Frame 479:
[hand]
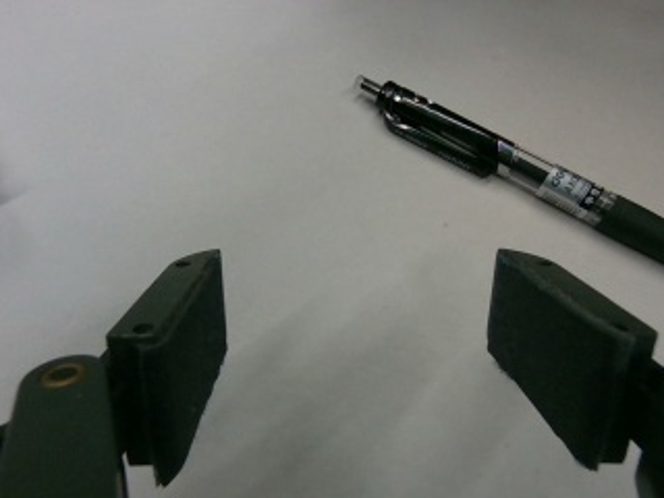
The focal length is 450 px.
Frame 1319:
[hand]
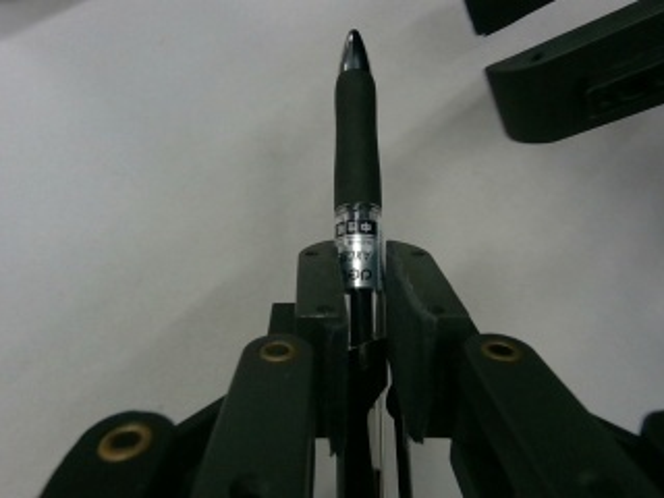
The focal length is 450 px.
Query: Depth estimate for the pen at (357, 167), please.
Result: approx. 97 millimeters
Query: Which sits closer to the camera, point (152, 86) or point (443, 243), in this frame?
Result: point (443, 243)
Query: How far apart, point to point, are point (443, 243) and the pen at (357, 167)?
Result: approx. 67 millimeters
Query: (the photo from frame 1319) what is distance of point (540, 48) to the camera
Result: approx. 102 millimeters
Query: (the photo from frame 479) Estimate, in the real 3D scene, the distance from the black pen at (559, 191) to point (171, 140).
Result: approx. 134 millimeters
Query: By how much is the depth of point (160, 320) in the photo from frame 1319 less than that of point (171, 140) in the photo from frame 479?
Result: 25 millimeters
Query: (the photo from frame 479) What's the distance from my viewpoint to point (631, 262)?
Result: approx. 143 millimeters
